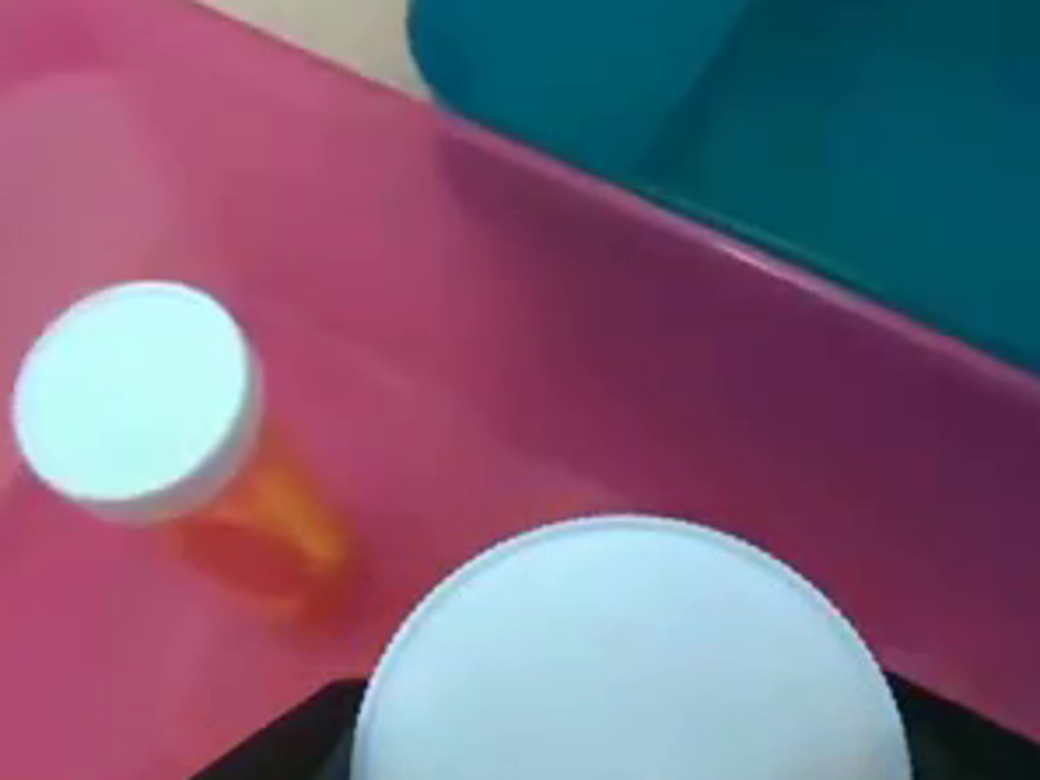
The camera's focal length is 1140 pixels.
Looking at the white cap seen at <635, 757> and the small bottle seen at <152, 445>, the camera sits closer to the white cap.
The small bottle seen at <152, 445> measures 2.2 cm across.
